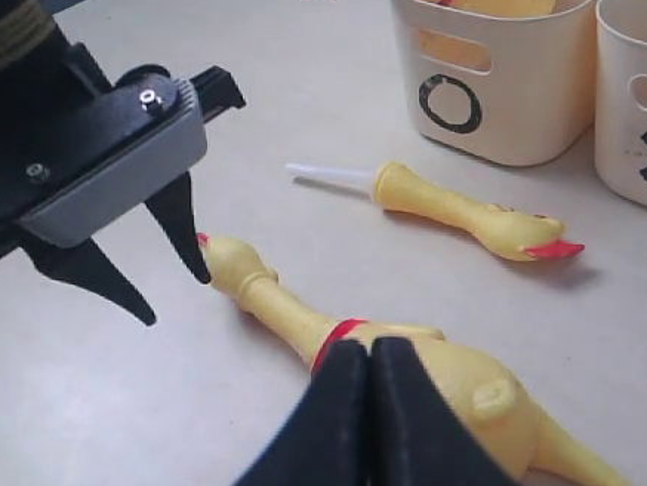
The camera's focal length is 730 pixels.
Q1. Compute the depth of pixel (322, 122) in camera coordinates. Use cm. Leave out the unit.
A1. 70.6

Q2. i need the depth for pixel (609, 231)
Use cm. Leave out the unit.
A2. 53.5

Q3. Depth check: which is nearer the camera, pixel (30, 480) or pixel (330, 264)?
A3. pixel (30, 480)

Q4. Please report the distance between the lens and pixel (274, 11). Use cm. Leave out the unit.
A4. 90.9

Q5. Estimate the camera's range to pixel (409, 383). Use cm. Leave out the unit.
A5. 9.9

